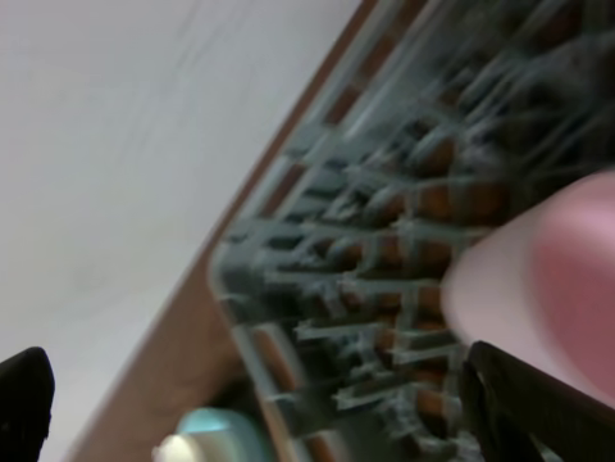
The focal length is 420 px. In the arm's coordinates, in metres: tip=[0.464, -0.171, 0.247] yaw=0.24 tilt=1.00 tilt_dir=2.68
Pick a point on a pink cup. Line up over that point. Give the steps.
Pink cup: pixel (554, 289)
Going straight down, the gripper lands at: (557, 327)
Offset right in the image ~ 0.036 m
Offset up in the image ~ 0.022 m
Image right, in the arm's axes = (cos(yaw), sin(yaw)) = (cos(0.24), sin(0.24)) = (0.971, 0.238)
Image up, in the arm's axes = (-sin(yaw), cos(yaw)) = (-0.238, 0.971)
Move = offset right * image right + offset up * image up = 0.036 * (0.971, 0.238) + 0.022 * (-0.238, 0.971) = (0.030, 0.030) m
New position = tip + move = (0.464, -0.171) + (0.030, 0.030) = (0.494, -0.141) m
Distance to move = sqrt(0.030**2 + 0.030**2) = 0.042 m
Lined up before the move (within 0.02 m)? 0.042 >= 0.02, so no
